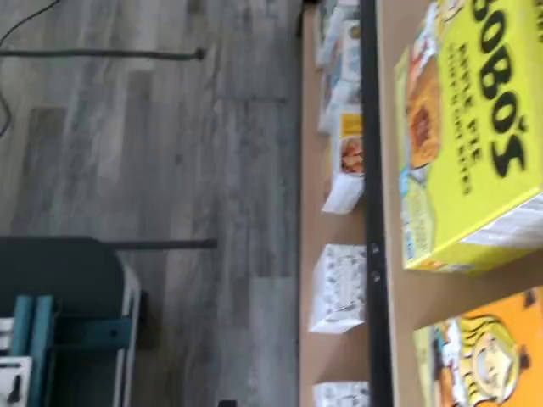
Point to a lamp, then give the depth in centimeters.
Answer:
I'd need a view that shows the lamp, and this one doesn't.
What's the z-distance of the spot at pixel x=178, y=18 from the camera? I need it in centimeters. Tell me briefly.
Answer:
About 127.4 cm.
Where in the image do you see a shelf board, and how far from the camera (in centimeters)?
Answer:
x=459, y=297, 33.0 cm
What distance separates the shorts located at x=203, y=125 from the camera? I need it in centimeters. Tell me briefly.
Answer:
The camera can't see the shorts from here.
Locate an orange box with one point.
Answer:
x=484, y=365
